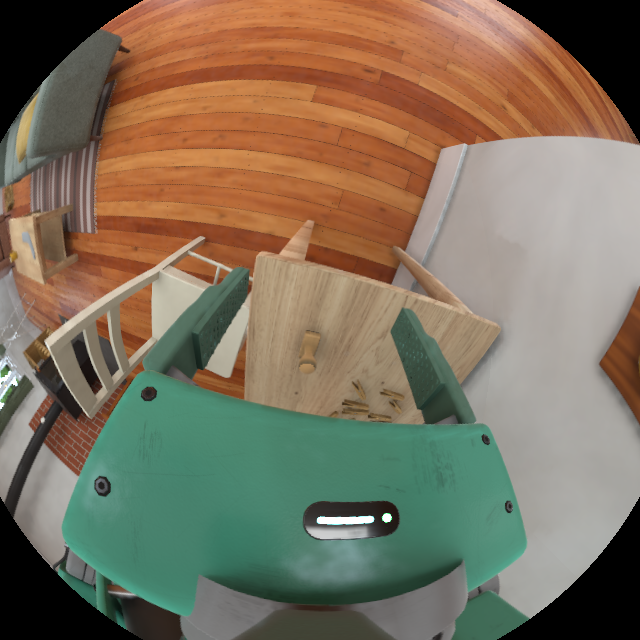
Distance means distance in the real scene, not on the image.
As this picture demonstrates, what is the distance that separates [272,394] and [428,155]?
3.939ft

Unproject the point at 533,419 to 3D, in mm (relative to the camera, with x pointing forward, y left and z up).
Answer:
(260, -429, -200)

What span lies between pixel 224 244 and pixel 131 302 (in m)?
1.00

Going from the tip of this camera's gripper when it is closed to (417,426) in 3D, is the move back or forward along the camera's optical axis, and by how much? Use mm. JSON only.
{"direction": "back", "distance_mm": 95}

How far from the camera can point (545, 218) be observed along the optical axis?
28.0 cm

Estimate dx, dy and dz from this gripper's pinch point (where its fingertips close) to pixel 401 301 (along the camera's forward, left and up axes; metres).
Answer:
(0.223, -0.140, 0.021)

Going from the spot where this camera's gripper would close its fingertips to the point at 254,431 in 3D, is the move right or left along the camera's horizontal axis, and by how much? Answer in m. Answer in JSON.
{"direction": "left", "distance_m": 0.017}

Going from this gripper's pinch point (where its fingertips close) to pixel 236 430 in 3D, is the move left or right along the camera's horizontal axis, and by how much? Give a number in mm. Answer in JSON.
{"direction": "left", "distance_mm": 21}

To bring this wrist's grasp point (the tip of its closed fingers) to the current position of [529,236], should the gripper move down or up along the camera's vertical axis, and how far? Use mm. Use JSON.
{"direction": "up", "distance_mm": 193}

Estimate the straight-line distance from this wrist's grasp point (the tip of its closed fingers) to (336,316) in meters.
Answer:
0.24

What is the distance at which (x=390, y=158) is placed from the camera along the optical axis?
2.625ft

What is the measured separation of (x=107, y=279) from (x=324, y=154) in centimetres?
178.8

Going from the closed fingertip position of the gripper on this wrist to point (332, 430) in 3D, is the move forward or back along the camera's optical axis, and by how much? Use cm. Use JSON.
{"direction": "back", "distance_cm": 10.1}

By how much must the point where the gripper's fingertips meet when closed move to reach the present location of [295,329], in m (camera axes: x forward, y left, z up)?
(0.261, 0.049, -0.030)

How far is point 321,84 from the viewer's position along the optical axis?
23.43 inches

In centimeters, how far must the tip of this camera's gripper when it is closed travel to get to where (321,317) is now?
24.5

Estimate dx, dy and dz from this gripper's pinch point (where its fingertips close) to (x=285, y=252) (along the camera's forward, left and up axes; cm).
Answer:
(29.6, 7.6, 12.9)

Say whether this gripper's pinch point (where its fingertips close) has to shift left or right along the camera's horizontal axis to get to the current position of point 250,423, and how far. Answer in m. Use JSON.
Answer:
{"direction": "left", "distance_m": 0.018}

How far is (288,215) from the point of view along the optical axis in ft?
3.20

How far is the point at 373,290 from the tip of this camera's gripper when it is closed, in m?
0.23
